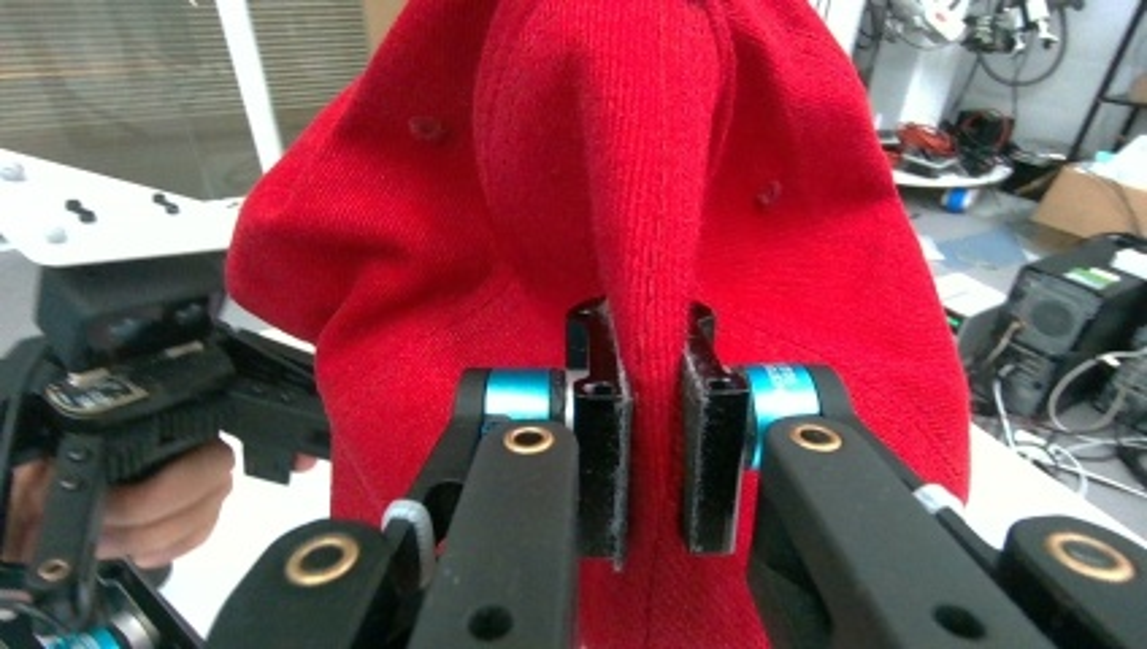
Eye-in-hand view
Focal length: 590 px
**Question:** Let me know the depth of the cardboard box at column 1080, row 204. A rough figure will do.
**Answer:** 2039 millimeters

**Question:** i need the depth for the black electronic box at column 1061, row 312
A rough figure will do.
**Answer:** 1271 millimeters

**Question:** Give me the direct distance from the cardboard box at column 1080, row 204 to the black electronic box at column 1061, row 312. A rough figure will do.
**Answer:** 1121 millimeters

